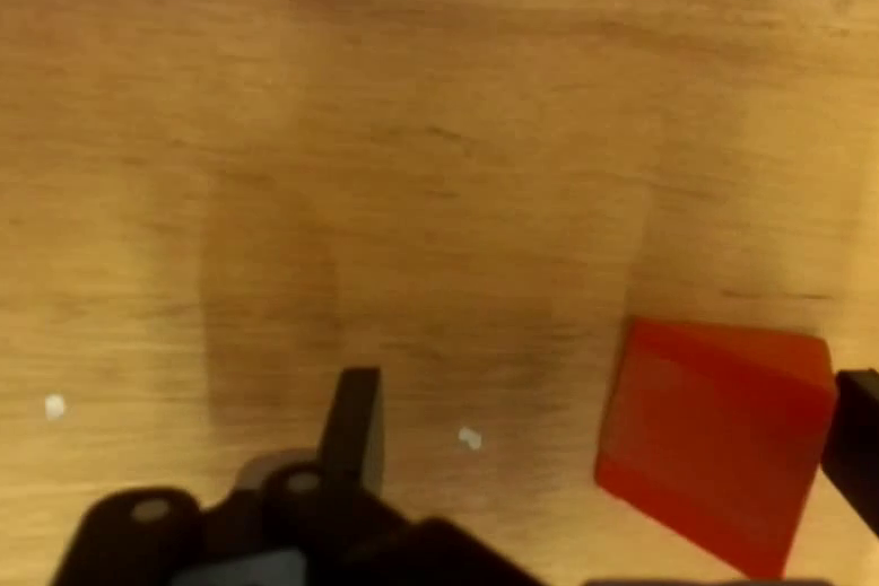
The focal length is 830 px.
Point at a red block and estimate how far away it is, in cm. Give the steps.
Pixel: (719, 409)
Edges: (606, 413), (817, 466)
Size in pixels = √((817 - 606)² + (466 - 413)²) = 218 px
Real size ≈ 4.4 cm
Depth = focal length · real size / size in pixels = 830 · 4.4 / 218 = 16.8 cm
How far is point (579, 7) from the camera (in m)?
0.155
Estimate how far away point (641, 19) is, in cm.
15.7
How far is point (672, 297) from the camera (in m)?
0.176
